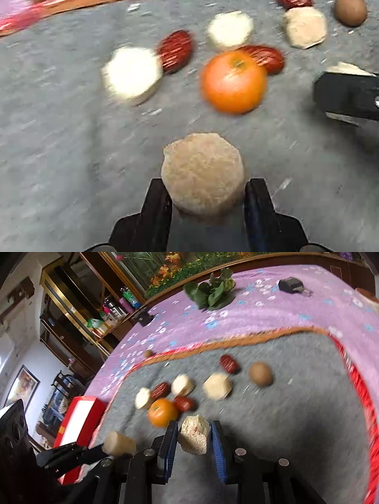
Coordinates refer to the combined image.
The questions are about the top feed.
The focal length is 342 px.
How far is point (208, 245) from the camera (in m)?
0.140
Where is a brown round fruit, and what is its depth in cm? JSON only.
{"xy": [351, 9], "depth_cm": 21.8}
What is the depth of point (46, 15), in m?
0.226
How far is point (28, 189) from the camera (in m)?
0.153
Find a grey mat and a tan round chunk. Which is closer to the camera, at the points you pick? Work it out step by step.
Grey mat: pixel (46, 180), depth ≈ 15.6 cm
Tan round chunk: pixel (203, 177), depth ≈ 10.5 cm
Compare the depths: 10.5 < 15.6
Closer: tan round chunk
